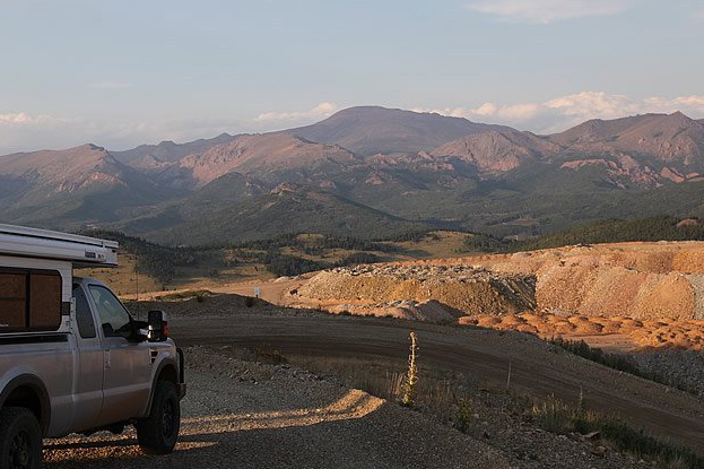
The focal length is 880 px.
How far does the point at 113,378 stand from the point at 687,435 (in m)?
18.3

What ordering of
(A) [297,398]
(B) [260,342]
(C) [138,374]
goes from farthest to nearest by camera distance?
(B) [260,342], (A) [297,398], (C) [138,374]

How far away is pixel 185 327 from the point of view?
34.1 meters

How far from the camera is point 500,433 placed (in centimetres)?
1478

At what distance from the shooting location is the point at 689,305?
65964 millimetres

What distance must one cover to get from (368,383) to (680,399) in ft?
51.4

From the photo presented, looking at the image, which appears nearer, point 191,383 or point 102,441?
point 102,441

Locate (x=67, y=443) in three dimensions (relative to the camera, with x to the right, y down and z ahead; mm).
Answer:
(-4188, 3078, 12760)

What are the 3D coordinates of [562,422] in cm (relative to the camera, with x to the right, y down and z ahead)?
(386, 345, 1659)

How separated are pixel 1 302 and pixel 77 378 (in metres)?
1.70

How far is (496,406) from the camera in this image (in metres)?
18.5

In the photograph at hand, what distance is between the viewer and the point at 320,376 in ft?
66.1

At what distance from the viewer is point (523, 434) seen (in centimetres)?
1501

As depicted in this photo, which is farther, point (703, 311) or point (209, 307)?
point (703, 311)

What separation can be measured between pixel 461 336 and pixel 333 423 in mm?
22737

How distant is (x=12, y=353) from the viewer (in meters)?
9.20

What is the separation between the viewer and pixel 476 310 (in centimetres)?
6681

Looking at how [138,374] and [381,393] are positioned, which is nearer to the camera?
[138,374]

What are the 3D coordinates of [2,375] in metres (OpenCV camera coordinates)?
(-3.64, 1.48, 8.99)

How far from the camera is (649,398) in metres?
29.4

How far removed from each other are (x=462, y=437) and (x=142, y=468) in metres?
4.72

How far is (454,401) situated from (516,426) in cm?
202

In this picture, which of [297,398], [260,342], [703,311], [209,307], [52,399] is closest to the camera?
[52,399]
